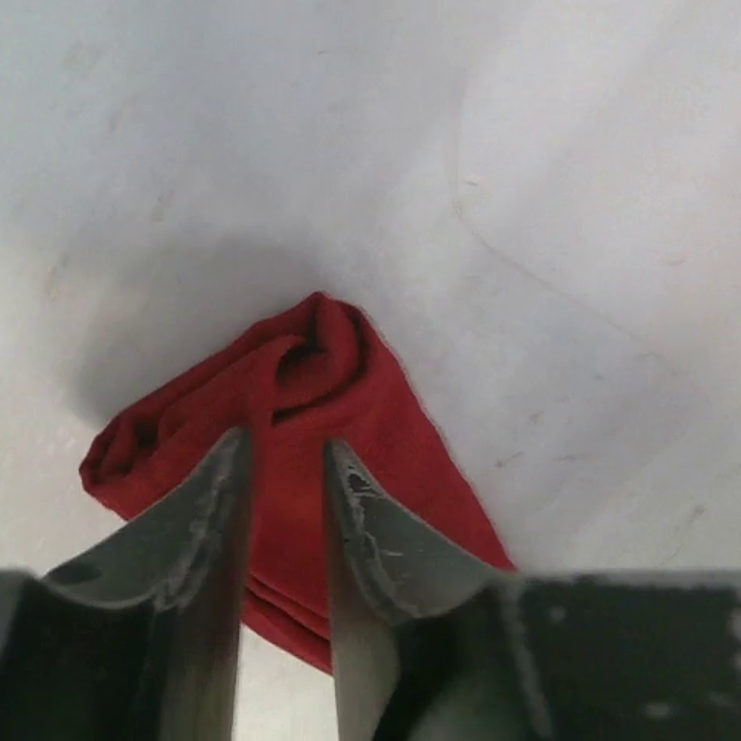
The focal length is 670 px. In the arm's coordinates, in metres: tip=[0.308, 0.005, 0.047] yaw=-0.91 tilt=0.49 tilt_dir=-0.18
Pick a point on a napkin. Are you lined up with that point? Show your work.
Napkin: pixel (329, 355)
Where the gripper would land: (252, 402)
Gap right in the image: about 0.024 m
Gap up in the image: about 0.004 m
Image right, in the arm's axes = (cos(yaw), sin(yaw)) = (cos(-0.91), sin(-0.91)) = (0.614, -0.790)
Image up, in the arm's axes = (-sin(yaw), cos(yaw)) = (0.790, 0.614)
Move = gap right * image right + gap up * image up = 0.024 * (0.614, -0.790) + 0.004 * (0.790, 0.614) = (0.018, -0.017) m
Target = tip + move = (0.308, 0.005) + (0.018, -0.017) = (0.326, -0.012) m
Length of the move = sqrt(0.018^2 + (-0.017)^2) = 0.025 m
Lined up (within 0.02 m)? 0.025 >= 0.02, so no
